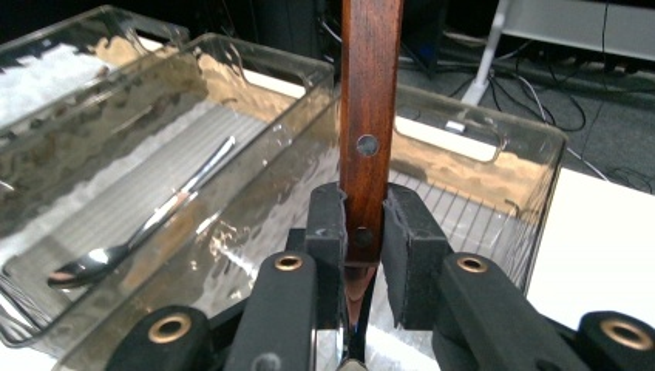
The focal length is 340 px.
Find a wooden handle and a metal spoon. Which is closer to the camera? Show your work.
Wooden handle: pixel (371, 16), depth ≈ 7.9 cm
Metal spoon: pixel (85, 269), depth ≈ 23.0 cm
Comparison: 7.9 < 23.0
Closer: wooden handle
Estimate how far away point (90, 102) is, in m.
0.286
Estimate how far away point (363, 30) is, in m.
0.080
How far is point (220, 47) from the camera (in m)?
0.341
